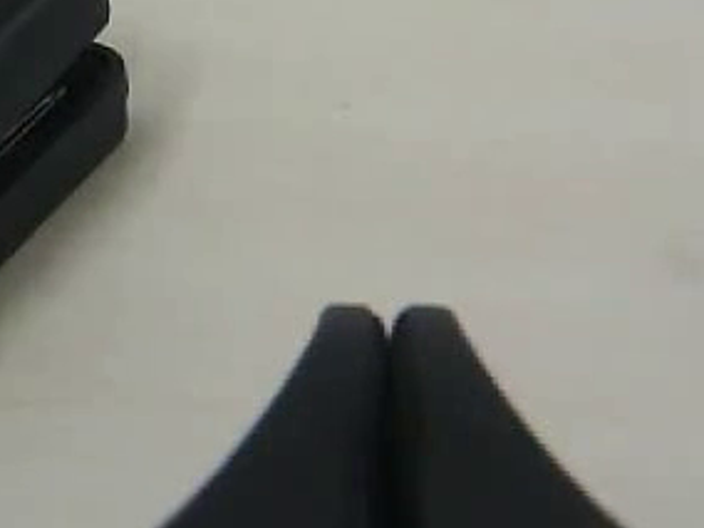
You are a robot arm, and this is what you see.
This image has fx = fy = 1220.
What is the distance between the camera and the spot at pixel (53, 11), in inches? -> 13.5 inches from the camera.
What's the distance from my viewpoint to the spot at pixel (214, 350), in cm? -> Depth: 33.5 centimetres.
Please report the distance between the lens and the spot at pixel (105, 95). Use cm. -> Around 37.5 centimetres.
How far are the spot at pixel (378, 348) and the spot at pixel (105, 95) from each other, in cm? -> 28.5 centimetres or so.
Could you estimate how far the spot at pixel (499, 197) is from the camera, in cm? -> The camera is 37.7 centimetres from the spot at pixel (499, 197).
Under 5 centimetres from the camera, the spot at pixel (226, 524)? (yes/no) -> No.
